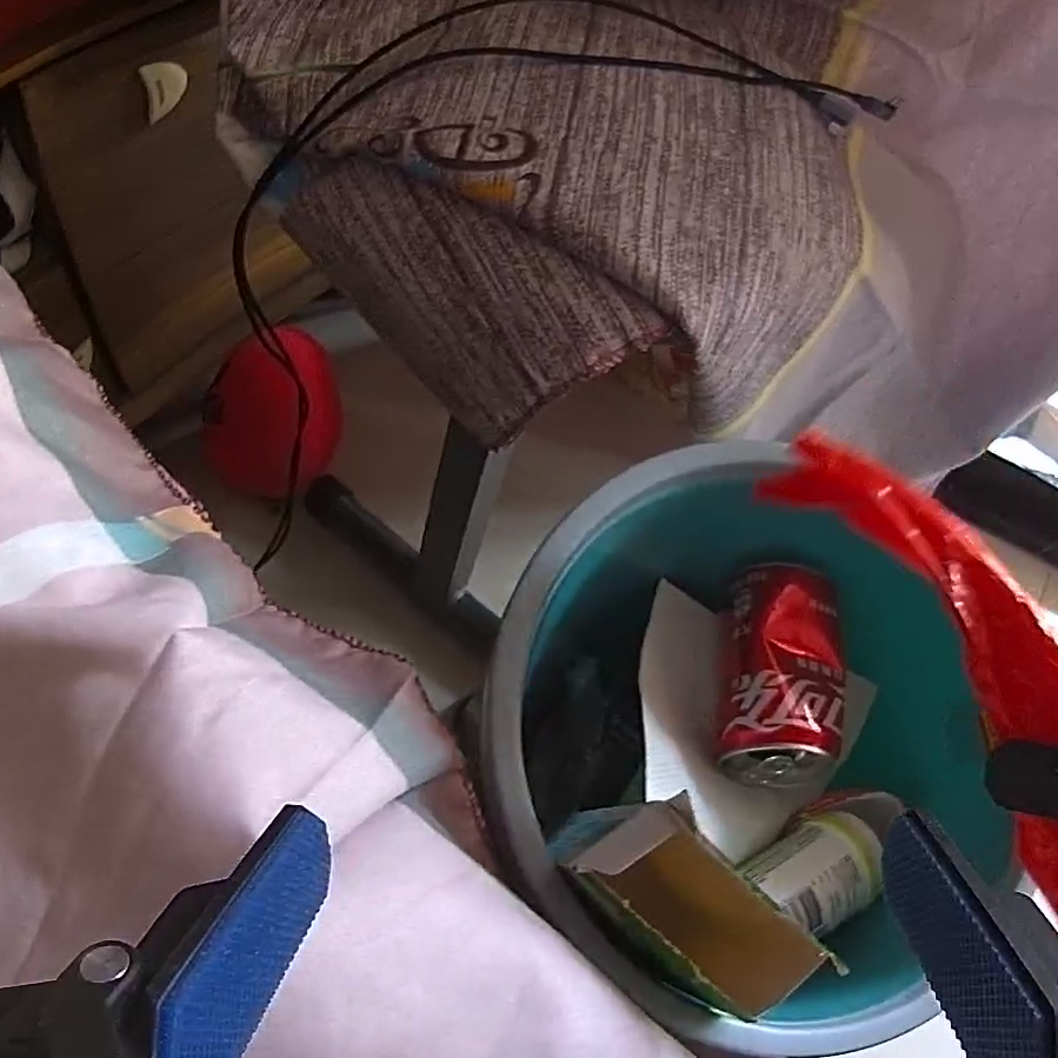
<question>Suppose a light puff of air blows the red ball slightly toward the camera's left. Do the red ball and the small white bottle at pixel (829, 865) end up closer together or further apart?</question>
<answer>further apart</answer>
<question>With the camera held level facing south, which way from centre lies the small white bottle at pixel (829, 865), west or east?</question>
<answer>west</answer>
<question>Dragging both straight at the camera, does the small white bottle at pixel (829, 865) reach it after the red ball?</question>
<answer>no</answer>
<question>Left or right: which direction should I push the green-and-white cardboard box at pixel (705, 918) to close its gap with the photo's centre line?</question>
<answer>left</answer>
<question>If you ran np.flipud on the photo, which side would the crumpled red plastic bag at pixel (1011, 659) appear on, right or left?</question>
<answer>right</answer>
